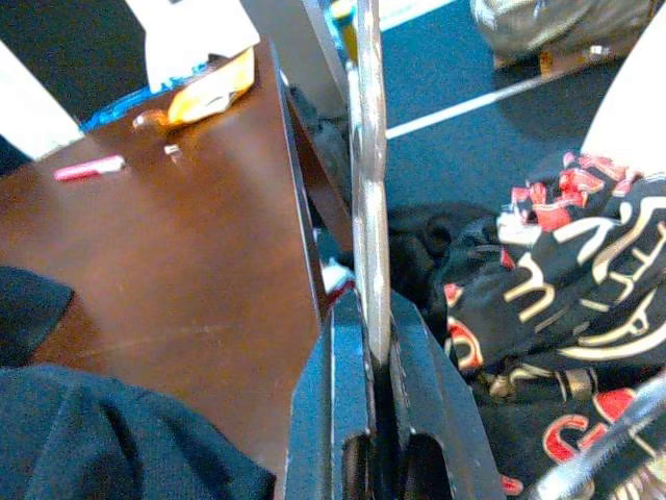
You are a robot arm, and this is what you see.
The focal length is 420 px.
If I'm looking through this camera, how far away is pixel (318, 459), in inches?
2.5 inches
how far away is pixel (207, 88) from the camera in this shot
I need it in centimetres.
54.0 centimetres
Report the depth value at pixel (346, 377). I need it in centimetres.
7.3 centimetres
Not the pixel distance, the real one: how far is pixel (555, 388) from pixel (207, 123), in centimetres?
41.5 centimetres
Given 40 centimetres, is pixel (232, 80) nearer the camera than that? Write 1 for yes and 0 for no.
0
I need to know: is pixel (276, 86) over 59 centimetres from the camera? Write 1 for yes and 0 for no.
0
